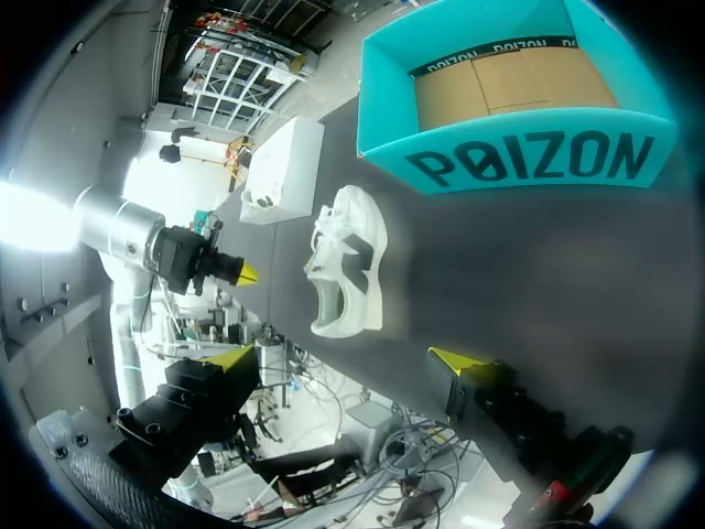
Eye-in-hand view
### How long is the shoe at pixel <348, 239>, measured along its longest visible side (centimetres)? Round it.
Maybe 28 centimetres.

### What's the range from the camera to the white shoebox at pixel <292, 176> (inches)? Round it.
I'd say 22 inches.

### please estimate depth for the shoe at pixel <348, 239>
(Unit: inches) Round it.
Depth: 16 inches.

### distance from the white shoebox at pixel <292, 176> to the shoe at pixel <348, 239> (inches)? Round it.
About 11 inches apart.

